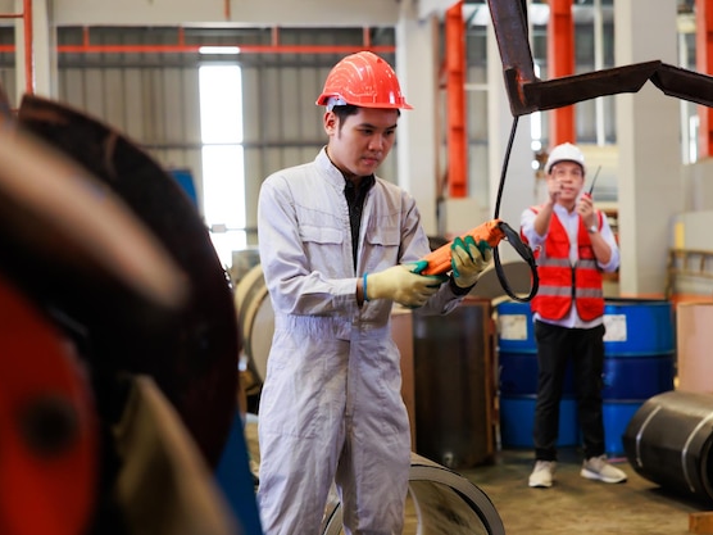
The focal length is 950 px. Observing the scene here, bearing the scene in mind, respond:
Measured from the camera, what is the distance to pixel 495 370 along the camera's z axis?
19.0 ft

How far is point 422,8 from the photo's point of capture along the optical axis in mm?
10968

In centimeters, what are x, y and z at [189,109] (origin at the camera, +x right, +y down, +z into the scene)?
(-297, -280, 1682)

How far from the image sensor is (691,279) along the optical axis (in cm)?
757

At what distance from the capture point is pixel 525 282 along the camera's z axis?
7.09 meters

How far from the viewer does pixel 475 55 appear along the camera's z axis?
1732 cm

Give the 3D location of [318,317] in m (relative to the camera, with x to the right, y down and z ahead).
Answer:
(-0.09, 0.12, 2.28)

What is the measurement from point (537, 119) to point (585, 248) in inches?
479

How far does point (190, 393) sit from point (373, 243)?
166cm

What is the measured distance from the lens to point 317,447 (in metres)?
2.22

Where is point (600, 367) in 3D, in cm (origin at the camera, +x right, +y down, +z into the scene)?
(128, 52, 495)

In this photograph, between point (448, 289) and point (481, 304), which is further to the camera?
point (481, 304)

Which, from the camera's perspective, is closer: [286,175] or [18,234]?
[18,234]

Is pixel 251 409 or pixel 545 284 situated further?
pixel 251 409

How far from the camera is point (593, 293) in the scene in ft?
15.9

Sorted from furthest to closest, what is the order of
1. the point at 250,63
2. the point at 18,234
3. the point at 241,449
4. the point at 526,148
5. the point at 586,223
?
the point at 250,63 → the point at 526,148 → the point at 586,223 → the point at 241,449 → the point at 18,234

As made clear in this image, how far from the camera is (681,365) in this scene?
4.98 m

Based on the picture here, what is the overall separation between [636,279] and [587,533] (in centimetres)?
409

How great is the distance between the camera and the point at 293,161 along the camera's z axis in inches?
671

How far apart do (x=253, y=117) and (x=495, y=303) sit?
11.7 meters

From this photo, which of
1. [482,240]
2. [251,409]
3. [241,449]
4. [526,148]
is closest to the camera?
[241,449]

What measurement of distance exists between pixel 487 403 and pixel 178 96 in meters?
12.7

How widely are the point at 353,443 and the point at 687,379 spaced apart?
3.20 m
